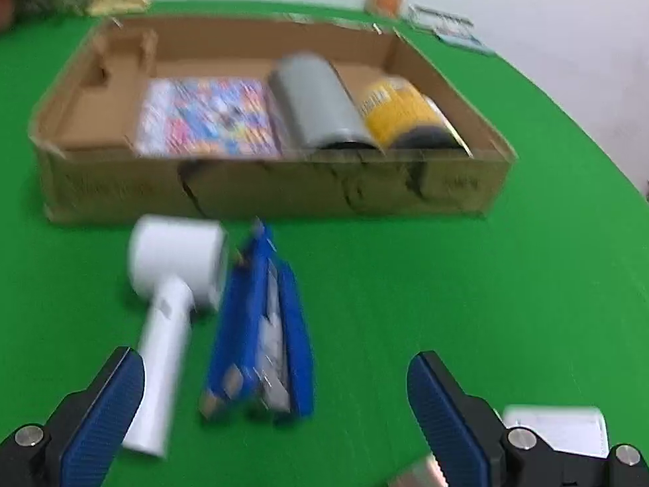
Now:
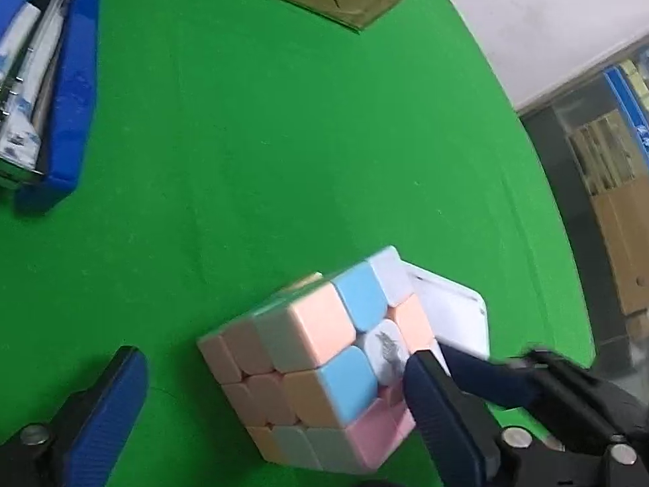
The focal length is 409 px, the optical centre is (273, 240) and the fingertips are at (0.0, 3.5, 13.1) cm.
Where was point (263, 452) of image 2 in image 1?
out of view
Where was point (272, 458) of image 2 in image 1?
out of view
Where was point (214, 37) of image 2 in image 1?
[376, 279]
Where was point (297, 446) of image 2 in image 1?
out of view
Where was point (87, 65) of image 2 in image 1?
[303, 342]
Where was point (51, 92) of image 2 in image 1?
[287, 364]
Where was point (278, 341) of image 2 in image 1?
[424, 478]
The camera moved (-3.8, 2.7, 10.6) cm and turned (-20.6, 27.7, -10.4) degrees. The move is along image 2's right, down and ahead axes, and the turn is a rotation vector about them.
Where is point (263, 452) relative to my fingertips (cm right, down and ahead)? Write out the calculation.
Same point in image 1: out of view, so can't triangulate
Estimated depth ~ 13.7 cm
Right of the camera ~ -0.4 cm
Down from the camera ~ 7.8 cm
Offset = (right, down, depth) - fingertips = (-0.4, 7.8, 13.7) - (0.0, 3.5, 13.1) = (-0.4, 4.3, 0.6) cm
Would closing now pinch that exact spot? no
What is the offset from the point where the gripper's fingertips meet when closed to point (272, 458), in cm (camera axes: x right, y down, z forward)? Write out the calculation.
Same point in image 1: out of view, so can't triangulate
Estimated depth ~ 13.5 cm
Right of the camera ~ 0.0 cm
Down from the camera ~ 8.0 cm
Offset = (right, down, depth) - fingertips = (0.0, 8.0, 13.5) - (0.0, 3.5, 13.1) = (0.0, 4.5, 0.4) cm
Would closing now pinch that exact spot? no
